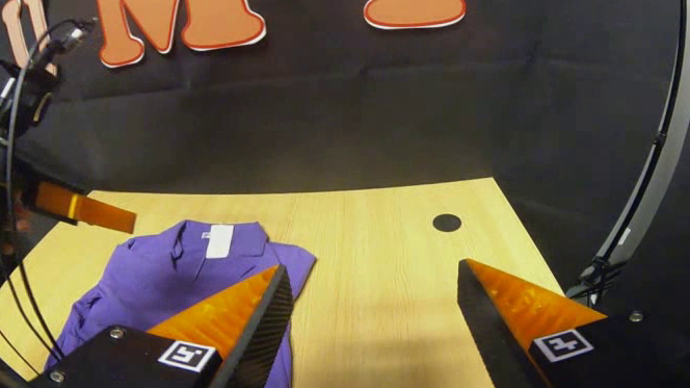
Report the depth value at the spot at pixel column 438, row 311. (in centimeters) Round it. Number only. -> 45
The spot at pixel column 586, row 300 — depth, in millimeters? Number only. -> 880
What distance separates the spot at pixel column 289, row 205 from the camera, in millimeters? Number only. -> 730
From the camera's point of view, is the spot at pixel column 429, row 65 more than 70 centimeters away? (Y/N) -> N
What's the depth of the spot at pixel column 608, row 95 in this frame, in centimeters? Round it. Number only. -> 47
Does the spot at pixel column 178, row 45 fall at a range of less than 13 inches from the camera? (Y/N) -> N
